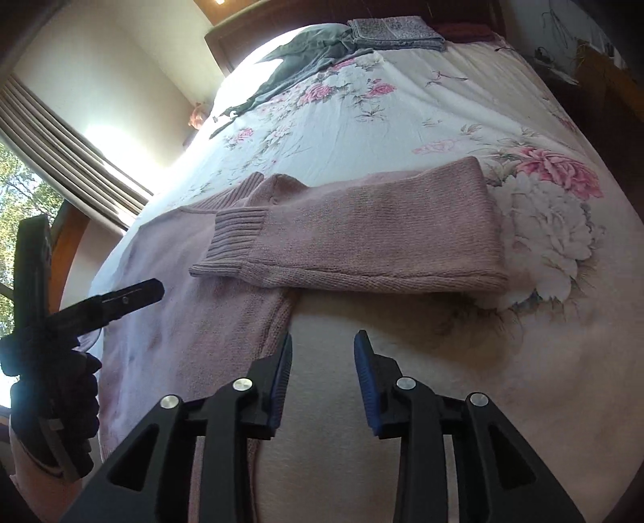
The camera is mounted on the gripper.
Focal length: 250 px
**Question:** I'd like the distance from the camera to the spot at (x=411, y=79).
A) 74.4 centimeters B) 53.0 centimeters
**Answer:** B

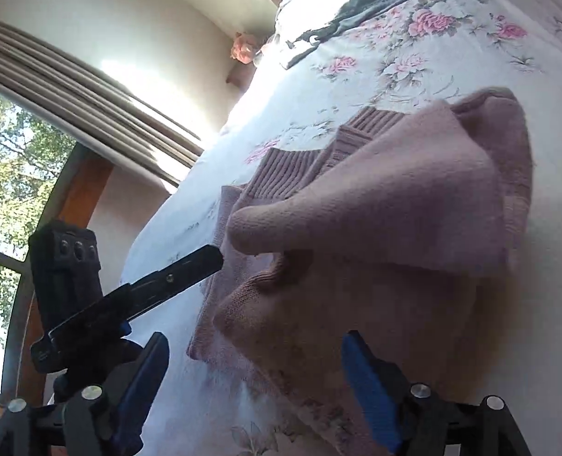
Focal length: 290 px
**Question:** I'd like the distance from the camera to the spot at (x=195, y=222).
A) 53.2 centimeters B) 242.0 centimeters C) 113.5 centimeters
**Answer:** A

